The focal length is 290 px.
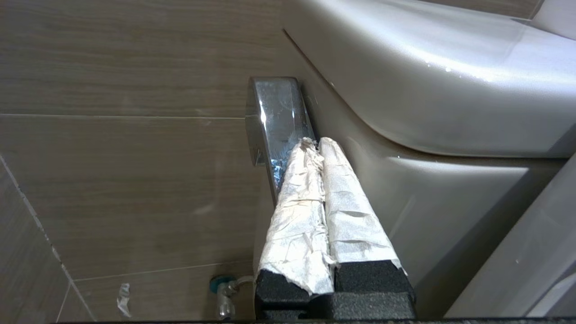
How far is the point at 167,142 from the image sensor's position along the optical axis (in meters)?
0.406

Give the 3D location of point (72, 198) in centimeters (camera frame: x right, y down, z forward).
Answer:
(-31.6, 4.7, 42.9)

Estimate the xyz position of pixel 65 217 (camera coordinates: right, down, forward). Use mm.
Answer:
(-339, 78, 446)

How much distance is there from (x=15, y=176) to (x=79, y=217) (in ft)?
0.316

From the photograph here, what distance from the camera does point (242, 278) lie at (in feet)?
1.939

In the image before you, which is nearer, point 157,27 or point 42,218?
point 157,27

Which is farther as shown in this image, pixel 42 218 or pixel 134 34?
pixel 42 218

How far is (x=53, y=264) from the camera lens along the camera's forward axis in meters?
0.477

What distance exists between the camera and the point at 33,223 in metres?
0.434

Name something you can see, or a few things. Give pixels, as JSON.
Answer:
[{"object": "steel bin", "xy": [274, 121]}]

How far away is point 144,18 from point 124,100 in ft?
0.336

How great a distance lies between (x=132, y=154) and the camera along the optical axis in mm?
407

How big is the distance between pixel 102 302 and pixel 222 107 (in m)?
0.471

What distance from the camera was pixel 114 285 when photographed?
0.549 m

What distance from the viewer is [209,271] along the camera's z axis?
0.565 meters

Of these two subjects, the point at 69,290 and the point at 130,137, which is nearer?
the point at 130,137

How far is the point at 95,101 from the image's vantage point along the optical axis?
0.365 metres

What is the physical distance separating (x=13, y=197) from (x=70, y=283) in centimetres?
20.7
